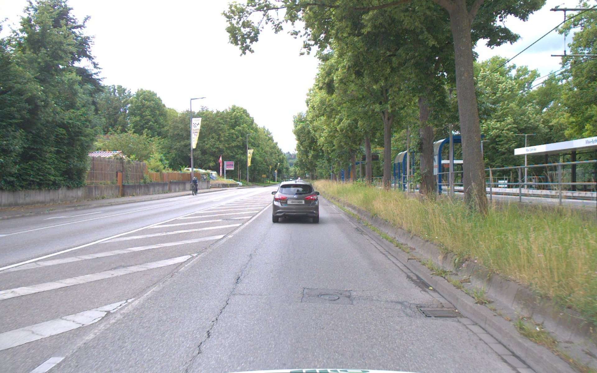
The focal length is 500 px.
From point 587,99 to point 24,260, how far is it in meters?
33.6

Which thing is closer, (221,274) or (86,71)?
(221,274)

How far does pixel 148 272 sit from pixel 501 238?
17.5 feet

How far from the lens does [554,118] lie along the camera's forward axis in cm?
5315

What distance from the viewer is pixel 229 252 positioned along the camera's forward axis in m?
10.4

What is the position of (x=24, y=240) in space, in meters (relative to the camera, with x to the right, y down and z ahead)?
(-6.71, 1.30, 12.05)

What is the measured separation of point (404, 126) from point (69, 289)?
22.7 m

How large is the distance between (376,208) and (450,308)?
1106cm

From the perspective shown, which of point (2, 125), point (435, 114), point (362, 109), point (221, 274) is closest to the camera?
point (221, 274)

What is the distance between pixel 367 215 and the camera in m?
18.8

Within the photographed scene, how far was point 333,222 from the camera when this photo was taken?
63.0 ft

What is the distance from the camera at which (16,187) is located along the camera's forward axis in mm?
24046

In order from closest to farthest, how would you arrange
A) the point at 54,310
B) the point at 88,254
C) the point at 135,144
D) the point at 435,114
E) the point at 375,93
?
the point at 54,310 < the point at 88,254 < the point at 435,114 < the point at 375,93 < the point at 135,144

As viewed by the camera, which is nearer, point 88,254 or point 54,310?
point 54,310

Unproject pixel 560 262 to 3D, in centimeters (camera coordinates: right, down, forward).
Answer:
(258, 76, 505)

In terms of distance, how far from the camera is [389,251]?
11.3m

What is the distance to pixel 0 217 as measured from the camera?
18447mm

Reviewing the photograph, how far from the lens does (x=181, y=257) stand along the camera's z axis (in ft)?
31.1

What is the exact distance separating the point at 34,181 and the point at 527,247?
2593cm

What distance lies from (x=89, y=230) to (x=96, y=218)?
499 cm

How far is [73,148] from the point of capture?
28673 mm

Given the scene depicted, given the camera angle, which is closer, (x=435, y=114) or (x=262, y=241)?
(x=262, y=241)

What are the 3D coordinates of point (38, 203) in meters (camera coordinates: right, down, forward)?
(-13.87, 0.99, 26.32)
